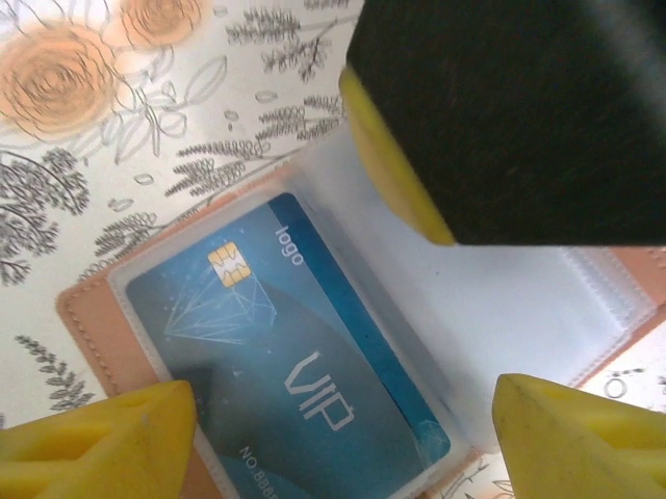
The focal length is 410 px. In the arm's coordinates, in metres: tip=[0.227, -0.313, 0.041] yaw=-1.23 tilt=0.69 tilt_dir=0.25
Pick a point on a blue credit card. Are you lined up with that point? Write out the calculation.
Blue credit card: at (313, 413)
Going straight down, the gripper lands at: (339, 390)
Error right in the picture: about -0.007 m
Error up in the picture: about -0.005 m
Picture right, in the arm's axes = (cos(yaw), sin(yaw)) = (cos(-1.23), sin(-1.23)) = (0.334, -0.942)
Picture up, in the arm's axes = (-sin(yaw), cos(yaw)) = (0.942, 0.334)
Move = error right * picture right + error up * picture up = -0.007 * (0.334, -0.942) + (-0.005) * (0.942, 0.334) = (-0.007, 0.005) m
Goal = tip + move = (0.227, -0.313) + (-0.007, 0.005) = (0.220, -0.308) m
Distance to move = sqrt((-0.007)^2 + 0.005^2) = 0.009 m
Lined up (within 0.02 m)? 0.009 < 0.02, so yes
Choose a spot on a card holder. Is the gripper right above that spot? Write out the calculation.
Card holder: at (91, 312)
Going straight down, the gripper lands at: (339, 390)
Error right in the picture: about -0.072 m
Error up in the picture: about 0.022 m
Picture right, in the arm's axes = (cos(yaw), sin(yaw)) = (cos(-1.23), sin(-1.23)) = (0.334, -0.942)
Picture up, in the arm's axes = (-sin(yaw), cos(yaw)) = (0.942, 0.334)
Move = error right * picture right + error up * picture up = -0.072 * (0.334, -0.942) + 0.022 * (0.942, 0.334) = (-0.003, 0.075) m
Goal = tip + move = (0.227, -0.313) + (-0.003, 0.075) = (0.224, -0.238) m
Distance to move = sqrt((-0.003)^2 + 0.075^2) = 0.075 m
Lined up (within 0.02 m)? 0.075 >= 0.02, so no
